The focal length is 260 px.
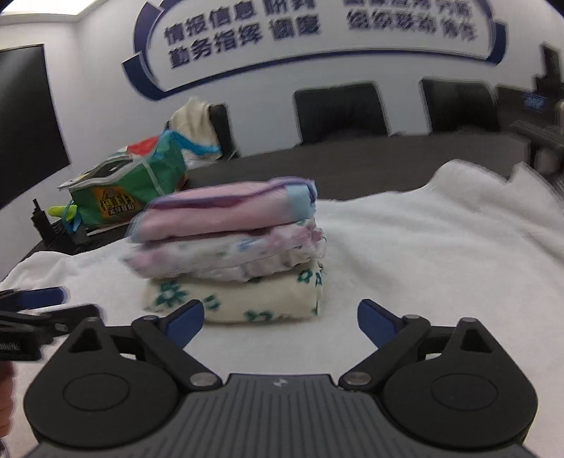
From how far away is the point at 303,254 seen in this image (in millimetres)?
206

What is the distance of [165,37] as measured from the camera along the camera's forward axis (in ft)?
5.662

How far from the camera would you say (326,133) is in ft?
4.137

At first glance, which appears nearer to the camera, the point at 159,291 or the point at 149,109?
the point at 159,291

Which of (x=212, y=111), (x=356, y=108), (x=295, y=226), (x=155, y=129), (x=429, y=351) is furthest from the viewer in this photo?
(x=155, y=129)

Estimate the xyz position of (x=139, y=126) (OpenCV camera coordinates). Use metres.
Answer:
(-1.454, -1.159, 2.216)

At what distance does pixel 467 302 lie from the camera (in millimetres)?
189

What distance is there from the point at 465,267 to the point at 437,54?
2.519 m

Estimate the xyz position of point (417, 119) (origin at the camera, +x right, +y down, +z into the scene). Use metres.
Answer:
(1.237, -1.107, 1.991)

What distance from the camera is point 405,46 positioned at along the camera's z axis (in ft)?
5.375

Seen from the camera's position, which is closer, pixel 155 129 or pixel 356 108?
pixel 356 108

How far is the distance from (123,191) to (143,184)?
0.173ft

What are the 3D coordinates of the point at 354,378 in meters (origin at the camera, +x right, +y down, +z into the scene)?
(0.018, 0.034, 0.057)

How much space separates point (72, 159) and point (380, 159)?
2.725 meters

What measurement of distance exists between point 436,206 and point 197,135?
59.13 inches

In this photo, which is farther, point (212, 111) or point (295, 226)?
point (212, 111)

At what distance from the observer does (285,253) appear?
0.204 m

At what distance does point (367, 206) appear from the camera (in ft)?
1.199

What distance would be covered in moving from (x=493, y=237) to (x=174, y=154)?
67.4 cm

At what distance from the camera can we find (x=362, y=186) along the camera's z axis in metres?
0.445

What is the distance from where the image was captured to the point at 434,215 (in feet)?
1.002

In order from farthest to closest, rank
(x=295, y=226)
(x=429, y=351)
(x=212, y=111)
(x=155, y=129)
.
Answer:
1. (x=155, y=129)
2. (x=212, y=111)
3. (x=295, y=226)
4. (x=429, y=351)

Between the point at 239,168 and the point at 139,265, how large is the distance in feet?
1.728
